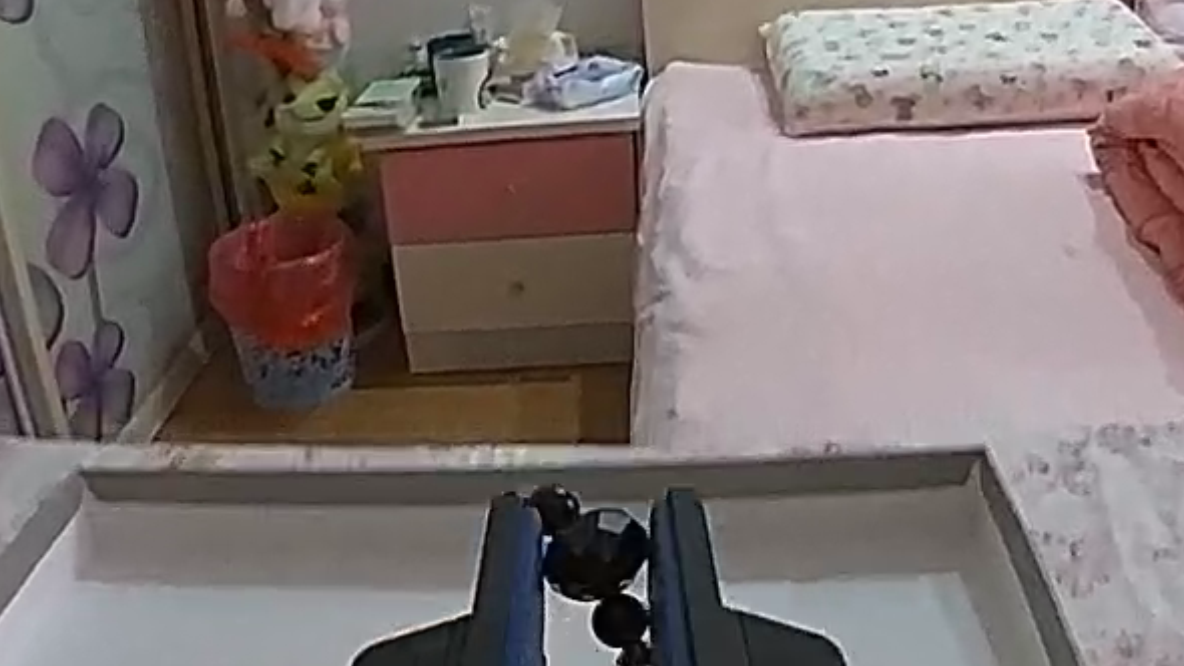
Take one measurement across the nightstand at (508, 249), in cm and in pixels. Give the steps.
Physical size ≈ 45.4 cm
Opposite edges: (500, 109), (516, 365)
Apparent size = √((516 − 500)² + (365 − 109)²) = 256 px
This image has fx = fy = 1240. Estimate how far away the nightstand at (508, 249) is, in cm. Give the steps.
Distance = focal length × physical size ÷ apparent size = 1240 × 45.4 ÷ 256 = 219.9 cm
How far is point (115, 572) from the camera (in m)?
0.41
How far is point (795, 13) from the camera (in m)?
2.22
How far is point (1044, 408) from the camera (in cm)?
107.5
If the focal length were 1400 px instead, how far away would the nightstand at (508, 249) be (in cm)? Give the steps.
Distance = focal length × physical size ÷ apparent size = 1400 × 45.4 ÷ 256 = 248.3 cm
